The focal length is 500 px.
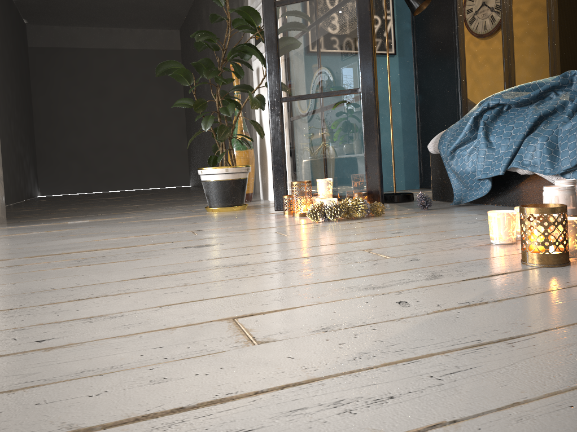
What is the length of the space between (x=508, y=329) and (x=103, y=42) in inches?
376

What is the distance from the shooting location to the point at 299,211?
2.75m

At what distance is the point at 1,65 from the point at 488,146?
6089 millimetres

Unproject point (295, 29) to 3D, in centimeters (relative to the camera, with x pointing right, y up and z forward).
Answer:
(4, 107, 278)

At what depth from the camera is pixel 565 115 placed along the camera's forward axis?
206 centimetres

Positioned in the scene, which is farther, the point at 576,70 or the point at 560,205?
the point at 576,70

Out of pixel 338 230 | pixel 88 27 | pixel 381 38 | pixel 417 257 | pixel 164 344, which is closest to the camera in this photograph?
pixel 164 344

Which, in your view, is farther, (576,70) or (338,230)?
(576,70)

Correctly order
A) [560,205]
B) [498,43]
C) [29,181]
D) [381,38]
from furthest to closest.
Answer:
[29,181], [381,38], [498,43], [560,205]

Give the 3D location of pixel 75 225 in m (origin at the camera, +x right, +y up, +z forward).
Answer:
(-1.25, -0.05, 2.95)

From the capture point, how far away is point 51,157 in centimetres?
880

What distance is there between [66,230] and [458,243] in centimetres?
206

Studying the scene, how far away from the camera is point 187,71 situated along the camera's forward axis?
319 cm

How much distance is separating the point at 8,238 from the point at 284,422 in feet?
7.71

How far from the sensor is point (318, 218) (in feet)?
7.64

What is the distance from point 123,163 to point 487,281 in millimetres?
8911

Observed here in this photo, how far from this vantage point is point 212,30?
21.8ft

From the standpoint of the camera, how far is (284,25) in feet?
9.21

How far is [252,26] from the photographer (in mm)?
3131

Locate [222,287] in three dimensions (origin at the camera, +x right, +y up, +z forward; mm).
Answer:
(-152, -166, 1169)

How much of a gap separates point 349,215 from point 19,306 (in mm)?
1569

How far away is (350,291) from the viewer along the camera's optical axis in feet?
3.53

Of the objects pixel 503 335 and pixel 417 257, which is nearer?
pixel 503 335
